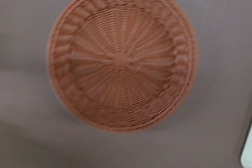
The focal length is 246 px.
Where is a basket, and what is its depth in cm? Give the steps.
Pixel: (121, 55)
Opposite edges: (47, 56), (198, 56)
Span in pixels = 198 - 47 = 151 px
True span ≈ 29.2 cm
Depth = focal length × true span / span in pixels = 246 × 29.2 / 151 = 47.6 cm
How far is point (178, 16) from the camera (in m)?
0.442
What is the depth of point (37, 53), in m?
0.545
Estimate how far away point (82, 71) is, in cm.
53.7
